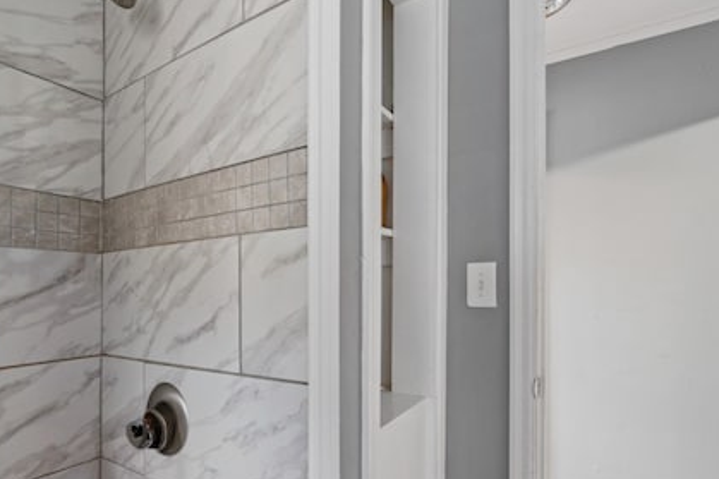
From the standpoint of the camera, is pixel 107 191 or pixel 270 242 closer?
pixel 270 242

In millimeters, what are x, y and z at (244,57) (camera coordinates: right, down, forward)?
(-228, -362, 903)

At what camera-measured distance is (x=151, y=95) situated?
1.11 m

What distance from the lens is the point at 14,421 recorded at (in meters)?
1.03

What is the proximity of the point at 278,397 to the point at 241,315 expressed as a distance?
0.57ft

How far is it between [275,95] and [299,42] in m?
0.10

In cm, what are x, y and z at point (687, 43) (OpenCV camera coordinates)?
(153, -91, 206)

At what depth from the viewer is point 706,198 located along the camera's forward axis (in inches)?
77.9

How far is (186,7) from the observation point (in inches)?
40.6

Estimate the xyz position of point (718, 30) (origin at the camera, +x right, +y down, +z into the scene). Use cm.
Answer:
(162, -94, 199)

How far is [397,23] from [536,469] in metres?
1.20

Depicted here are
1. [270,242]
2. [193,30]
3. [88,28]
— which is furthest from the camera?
[88,28]

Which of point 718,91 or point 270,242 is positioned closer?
point 270,242

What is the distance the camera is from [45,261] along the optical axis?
111 centimetres

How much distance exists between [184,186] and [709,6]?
2.33 metres

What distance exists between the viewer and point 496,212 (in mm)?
1110

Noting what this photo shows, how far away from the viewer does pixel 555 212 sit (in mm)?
2342

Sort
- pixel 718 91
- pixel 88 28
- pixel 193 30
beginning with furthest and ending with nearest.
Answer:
pixel 718 91, pixel 88 28, pixel 193 30

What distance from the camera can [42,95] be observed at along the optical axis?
112 cm

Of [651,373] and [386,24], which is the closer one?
[386,24]

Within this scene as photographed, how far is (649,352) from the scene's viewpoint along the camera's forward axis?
6.75 feet

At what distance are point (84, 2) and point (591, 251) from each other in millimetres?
2267

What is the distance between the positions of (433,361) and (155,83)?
967mm
